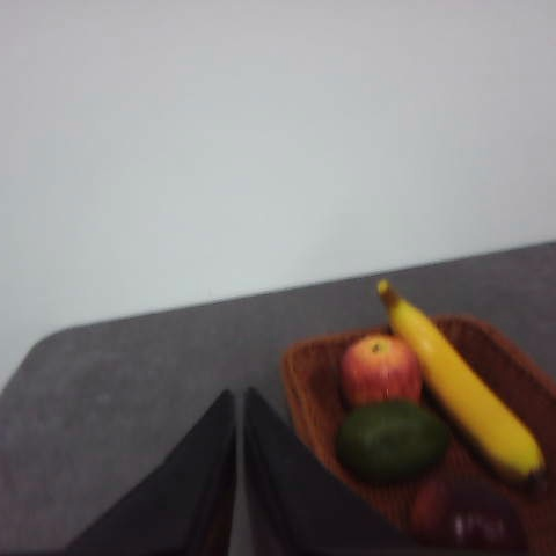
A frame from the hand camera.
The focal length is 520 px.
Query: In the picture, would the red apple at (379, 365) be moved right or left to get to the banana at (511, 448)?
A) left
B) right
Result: B)
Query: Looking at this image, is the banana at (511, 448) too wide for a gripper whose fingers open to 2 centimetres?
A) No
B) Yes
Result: B)
